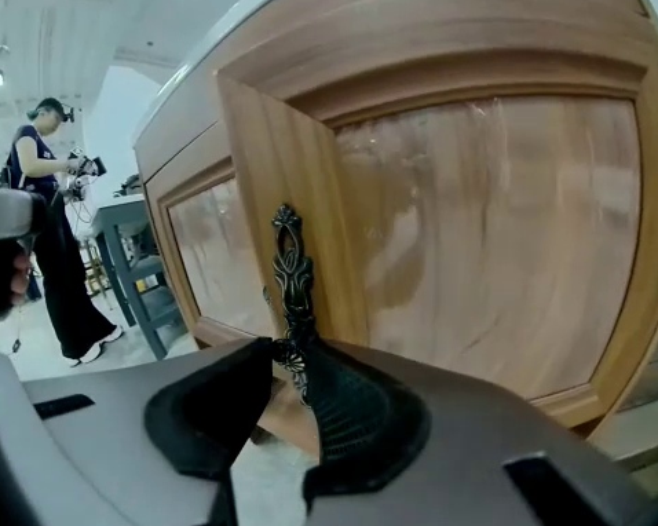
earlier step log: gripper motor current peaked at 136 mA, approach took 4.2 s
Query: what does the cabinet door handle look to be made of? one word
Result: Metal
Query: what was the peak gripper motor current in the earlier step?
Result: 136 mA
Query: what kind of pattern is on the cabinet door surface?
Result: wood grain
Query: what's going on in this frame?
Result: A gripper with black fingers is at the ornate dark handle of a wooden cabinet, with a person standing in the background on the left.
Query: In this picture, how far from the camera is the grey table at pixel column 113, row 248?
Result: Approximately 0.576 meters
